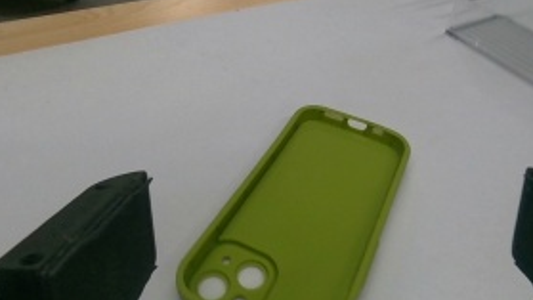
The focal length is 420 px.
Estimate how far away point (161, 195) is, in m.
0.22
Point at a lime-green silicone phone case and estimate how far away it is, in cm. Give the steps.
Pixel: (274, 264)
Edges: (234, 193), (371, 261)
Span in the image = √((371 − 234)² + (261 − 193)²) = 153 px
Physical span ≈ 7.7 cm
Distance from the camera = focal length × physical span ÷ span in the image = 420 × 7.7 ÷ 153 = 21.1 cm
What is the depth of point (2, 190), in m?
0.21
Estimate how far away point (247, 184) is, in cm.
22.2
